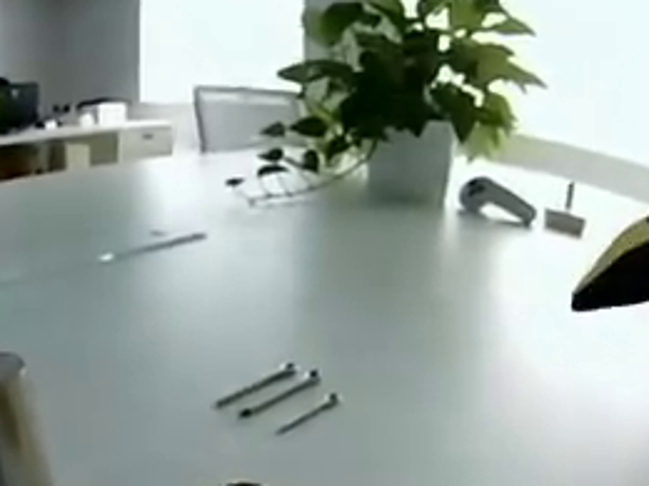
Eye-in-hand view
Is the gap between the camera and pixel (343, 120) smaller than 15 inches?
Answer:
no
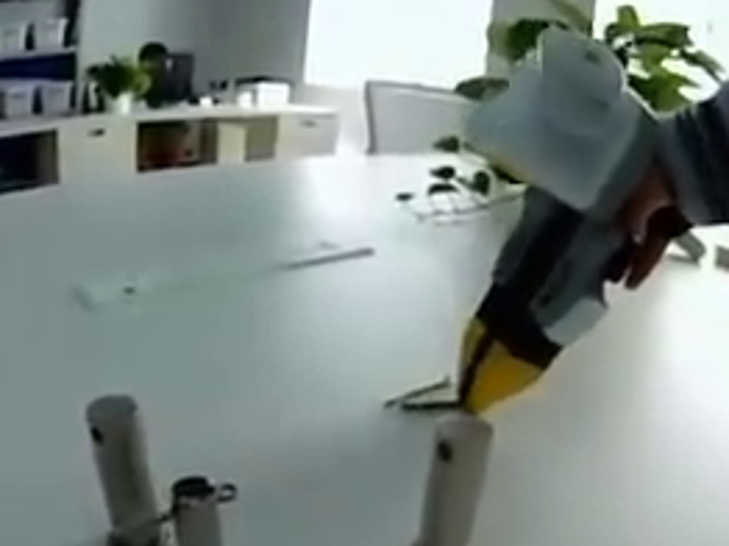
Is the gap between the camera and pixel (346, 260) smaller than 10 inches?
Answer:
no
